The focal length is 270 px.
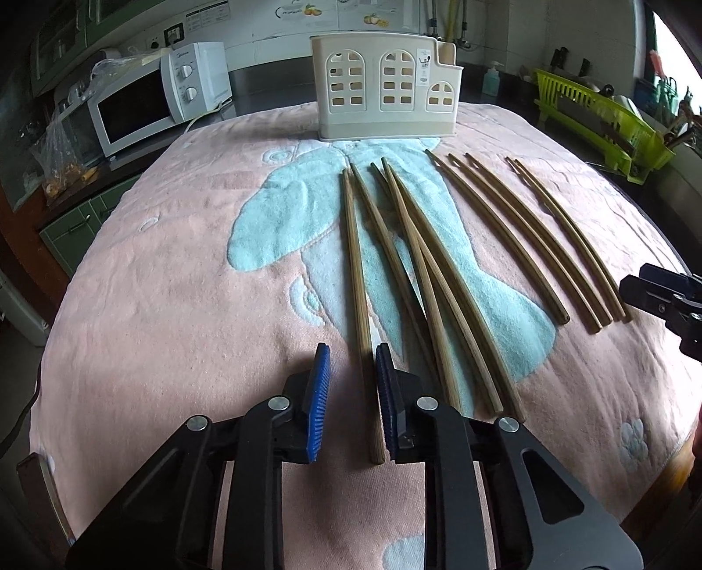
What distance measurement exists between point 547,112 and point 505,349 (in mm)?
899

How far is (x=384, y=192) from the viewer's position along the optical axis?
0.224 metres

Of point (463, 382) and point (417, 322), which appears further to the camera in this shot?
point (417, 322)

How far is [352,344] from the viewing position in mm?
136

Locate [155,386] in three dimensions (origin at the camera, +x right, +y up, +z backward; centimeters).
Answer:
(-11.2, -5.8, -11.3)

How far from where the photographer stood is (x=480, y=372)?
0.119 metres

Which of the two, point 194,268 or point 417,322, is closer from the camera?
point 417,322

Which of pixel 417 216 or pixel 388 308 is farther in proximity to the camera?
pixel 417 216

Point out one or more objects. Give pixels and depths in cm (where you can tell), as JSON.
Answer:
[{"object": "cream utensil holder", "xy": [386, 91], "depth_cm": 26.6}, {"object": "lime green dish rack", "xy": [605, 118]}, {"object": "pink towel", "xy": [175, 307], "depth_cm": 14.9}, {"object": "white microwave", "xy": [148, 96]}]

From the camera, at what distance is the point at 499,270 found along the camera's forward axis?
0.165 m

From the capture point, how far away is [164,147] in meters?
0.483

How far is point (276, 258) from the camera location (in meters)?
0.176

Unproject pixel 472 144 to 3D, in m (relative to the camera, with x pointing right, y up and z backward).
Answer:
(0.162, 0.191, -0.309)

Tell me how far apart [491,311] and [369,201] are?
4.90 inches

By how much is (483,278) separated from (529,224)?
0.303ft

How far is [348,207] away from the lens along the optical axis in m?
0.205

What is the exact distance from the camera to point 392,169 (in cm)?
24.9

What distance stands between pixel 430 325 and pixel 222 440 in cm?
10.9
